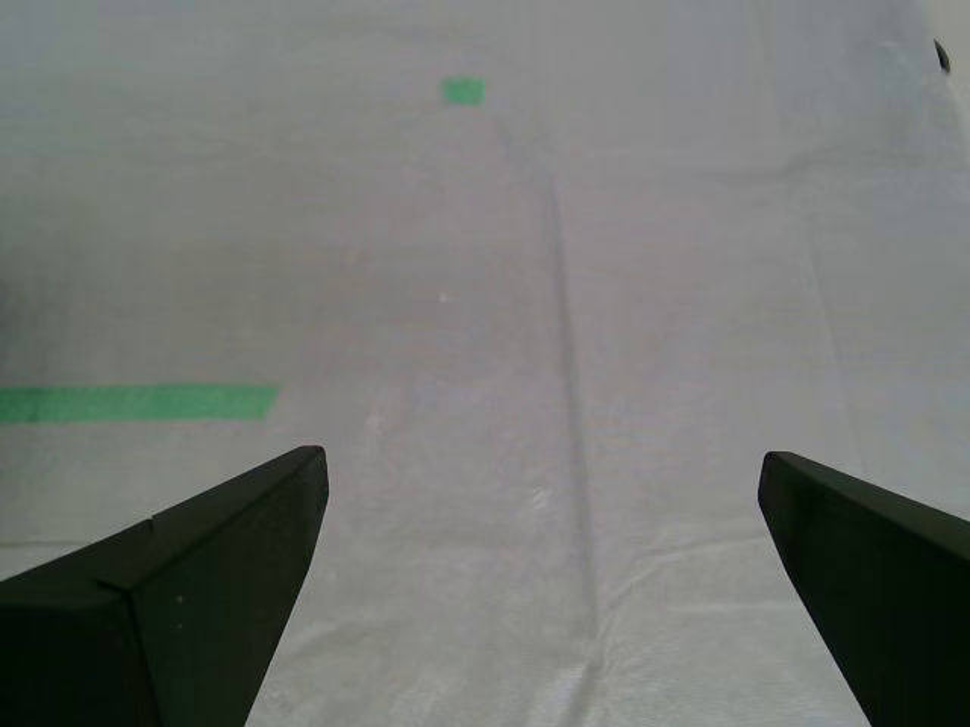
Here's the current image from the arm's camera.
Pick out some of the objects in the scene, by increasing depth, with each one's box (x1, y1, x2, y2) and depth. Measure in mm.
green tape strip: [0, 385, 277, 424]; 300 mm
green tape strip: [440, 77, 485, 106]; 385 mm

